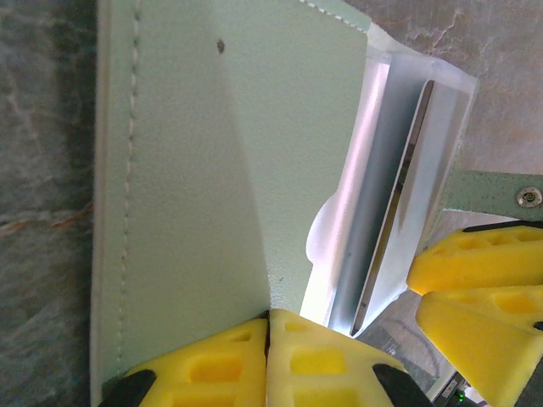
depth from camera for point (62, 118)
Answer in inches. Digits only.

1.9

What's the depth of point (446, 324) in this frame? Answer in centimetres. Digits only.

12.1

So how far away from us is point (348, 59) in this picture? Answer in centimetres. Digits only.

8.0

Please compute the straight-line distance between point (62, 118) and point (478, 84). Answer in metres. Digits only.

0.185

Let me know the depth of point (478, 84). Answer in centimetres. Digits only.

16.5

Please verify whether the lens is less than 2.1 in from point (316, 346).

No

